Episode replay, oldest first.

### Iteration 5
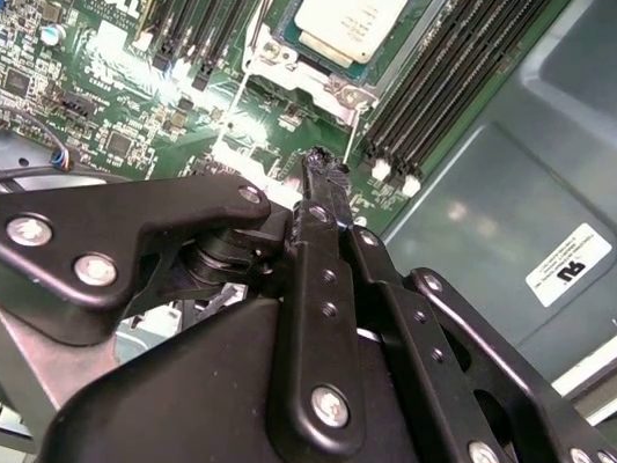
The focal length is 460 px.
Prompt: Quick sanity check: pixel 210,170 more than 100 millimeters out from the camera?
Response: yes

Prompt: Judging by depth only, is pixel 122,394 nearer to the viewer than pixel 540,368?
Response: yes

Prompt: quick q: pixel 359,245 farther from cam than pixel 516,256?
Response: no


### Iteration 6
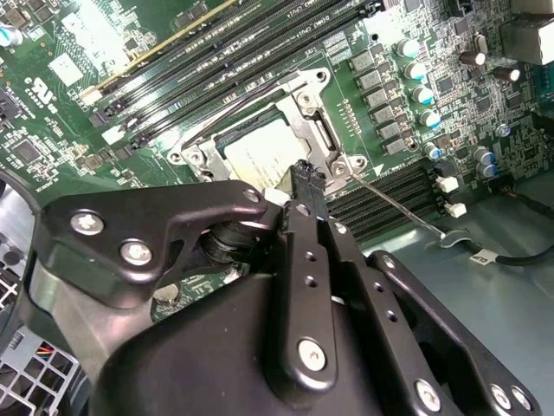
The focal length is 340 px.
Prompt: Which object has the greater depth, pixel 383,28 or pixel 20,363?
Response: pixel 20,363

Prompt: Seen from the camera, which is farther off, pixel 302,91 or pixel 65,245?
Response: pixel 302,91

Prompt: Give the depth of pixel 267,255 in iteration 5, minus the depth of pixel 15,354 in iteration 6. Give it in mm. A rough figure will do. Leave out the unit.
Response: -107

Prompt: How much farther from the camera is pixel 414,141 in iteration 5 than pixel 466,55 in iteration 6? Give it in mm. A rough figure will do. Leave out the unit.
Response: 78

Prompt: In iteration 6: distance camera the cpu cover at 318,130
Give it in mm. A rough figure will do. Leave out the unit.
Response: 189

